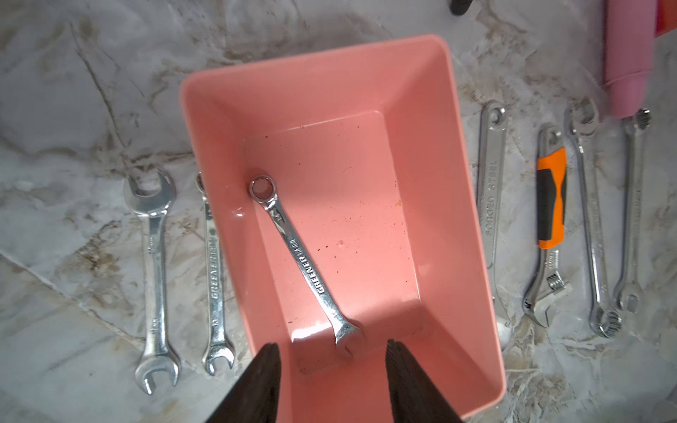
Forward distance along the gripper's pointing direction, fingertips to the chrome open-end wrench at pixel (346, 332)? 92 millimetres.
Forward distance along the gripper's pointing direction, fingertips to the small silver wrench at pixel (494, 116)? 198 millimetres.
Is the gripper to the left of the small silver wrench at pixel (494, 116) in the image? Yes.
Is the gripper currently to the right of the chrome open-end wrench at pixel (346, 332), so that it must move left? No.
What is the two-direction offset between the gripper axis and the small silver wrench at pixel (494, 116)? Right 163 millimetres, up 67 millimetres.
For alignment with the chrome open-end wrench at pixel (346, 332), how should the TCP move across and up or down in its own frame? Right 11 millimetres, down 100 millimetres.
